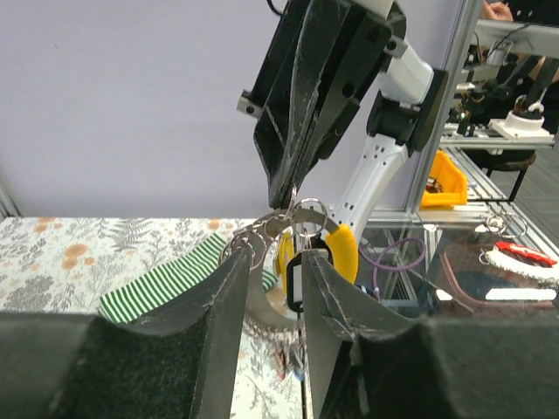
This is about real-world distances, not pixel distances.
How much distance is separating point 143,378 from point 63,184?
95.0cm

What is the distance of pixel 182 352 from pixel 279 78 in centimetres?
19.7

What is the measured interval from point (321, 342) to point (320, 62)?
15.8cm

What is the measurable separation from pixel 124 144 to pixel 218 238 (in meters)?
0.310

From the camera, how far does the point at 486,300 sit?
641mm

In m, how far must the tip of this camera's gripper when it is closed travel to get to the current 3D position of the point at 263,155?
0.092

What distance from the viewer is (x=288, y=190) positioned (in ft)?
0.628

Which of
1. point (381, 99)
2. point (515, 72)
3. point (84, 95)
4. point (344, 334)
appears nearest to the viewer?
point (344, 334)

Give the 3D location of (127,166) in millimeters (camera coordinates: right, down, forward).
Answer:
(-368, -114, 809)

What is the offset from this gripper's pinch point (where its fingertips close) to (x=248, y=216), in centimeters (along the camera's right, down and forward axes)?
(-8.3, -1.1, 74.6)

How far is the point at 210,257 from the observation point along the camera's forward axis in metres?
0.706

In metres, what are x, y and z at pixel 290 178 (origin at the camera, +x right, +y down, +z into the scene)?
(0.005, -0.020, 0.191)

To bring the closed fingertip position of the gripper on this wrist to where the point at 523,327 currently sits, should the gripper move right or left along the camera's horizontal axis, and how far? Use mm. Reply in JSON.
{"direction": "right", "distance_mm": 28}

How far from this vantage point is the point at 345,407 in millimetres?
72

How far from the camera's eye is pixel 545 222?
2284 millimetres

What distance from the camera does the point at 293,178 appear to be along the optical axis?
19.1cm

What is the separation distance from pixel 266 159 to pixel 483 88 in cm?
126.9

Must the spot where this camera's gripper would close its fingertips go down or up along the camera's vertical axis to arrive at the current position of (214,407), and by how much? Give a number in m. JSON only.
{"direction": "down", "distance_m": 0.029}

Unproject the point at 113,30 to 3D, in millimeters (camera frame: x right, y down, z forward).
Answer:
(-322, -352, 645)

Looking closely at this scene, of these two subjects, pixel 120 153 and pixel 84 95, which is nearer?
pixel 84 95

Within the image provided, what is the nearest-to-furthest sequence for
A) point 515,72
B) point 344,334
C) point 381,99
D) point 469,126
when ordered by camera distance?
point 344,334
point 381,99
point 515,72
point 469,126

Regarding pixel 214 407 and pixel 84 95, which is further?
pixel 84 95

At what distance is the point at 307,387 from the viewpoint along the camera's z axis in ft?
1.651

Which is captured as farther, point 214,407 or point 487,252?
point 487,252

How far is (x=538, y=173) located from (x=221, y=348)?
3.549 metres

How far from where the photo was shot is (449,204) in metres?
0.877

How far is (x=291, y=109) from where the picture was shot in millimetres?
193
